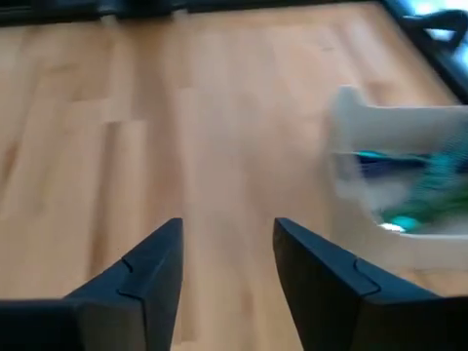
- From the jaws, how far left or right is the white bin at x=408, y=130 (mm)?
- 185 millimeters right
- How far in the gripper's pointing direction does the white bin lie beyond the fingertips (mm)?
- 202 millimeters
